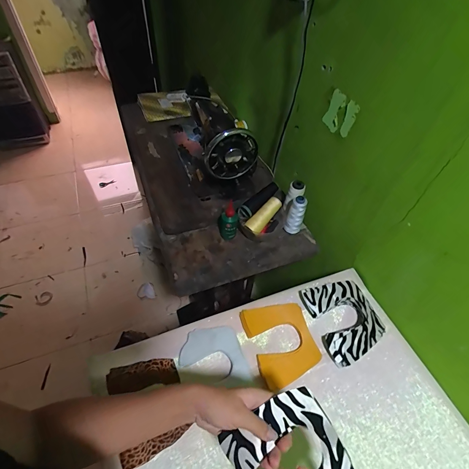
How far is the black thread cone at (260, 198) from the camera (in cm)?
76.1
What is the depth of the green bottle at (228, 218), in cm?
74.0
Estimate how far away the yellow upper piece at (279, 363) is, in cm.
59.4
